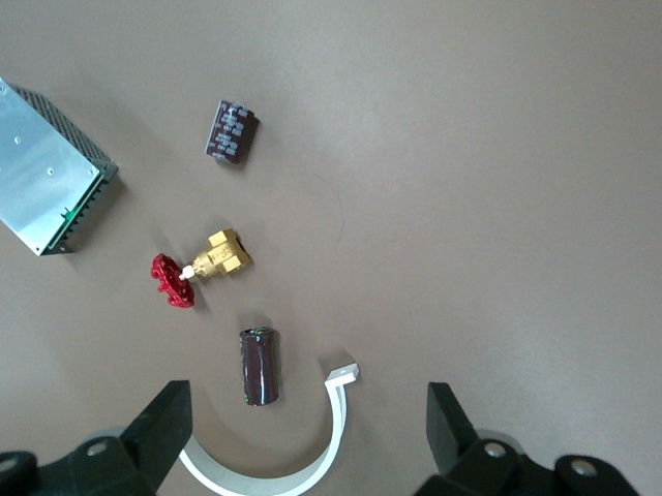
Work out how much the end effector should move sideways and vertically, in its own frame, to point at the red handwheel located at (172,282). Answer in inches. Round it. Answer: 5 inches to the left; 1 inch up.
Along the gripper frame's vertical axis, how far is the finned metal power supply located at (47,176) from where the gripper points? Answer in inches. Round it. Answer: 4 inches up.
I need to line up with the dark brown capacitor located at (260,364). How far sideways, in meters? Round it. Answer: 0.05 meters to the left.
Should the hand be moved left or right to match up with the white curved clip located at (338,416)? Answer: Right.
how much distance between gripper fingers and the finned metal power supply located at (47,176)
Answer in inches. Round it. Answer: ~13 inches.
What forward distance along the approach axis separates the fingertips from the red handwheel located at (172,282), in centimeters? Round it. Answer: ~17 centimeters.
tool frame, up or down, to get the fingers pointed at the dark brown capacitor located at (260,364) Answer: Down.
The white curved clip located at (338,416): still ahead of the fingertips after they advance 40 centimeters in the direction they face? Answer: No.
